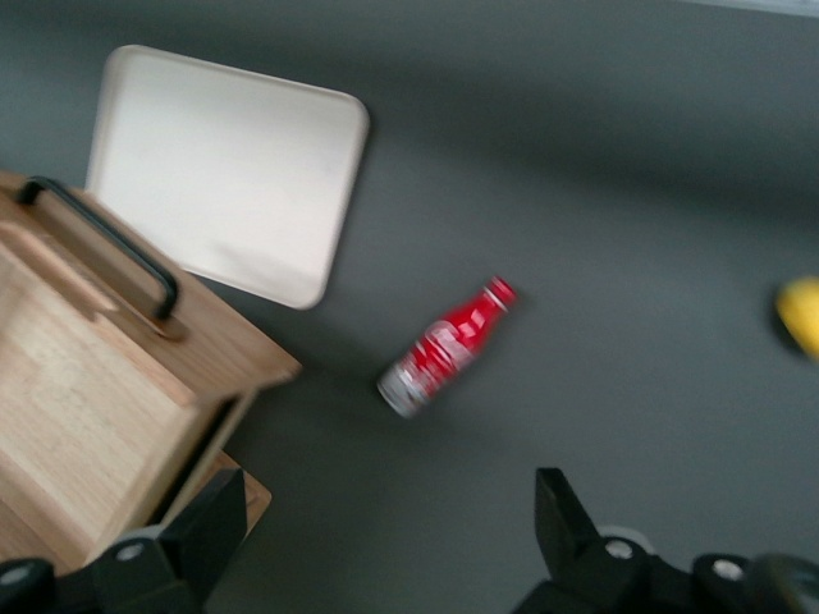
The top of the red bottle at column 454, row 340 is 4.9 cm above the work surface.
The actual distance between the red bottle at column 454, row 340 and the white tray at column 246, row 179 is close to 34.4 cm.
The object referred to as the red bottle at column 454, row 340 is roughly 18.6 cm long.
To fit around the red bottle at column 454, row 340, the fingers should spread 5.8 cm.
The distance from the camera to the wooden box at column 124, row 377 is 39.9 cm.
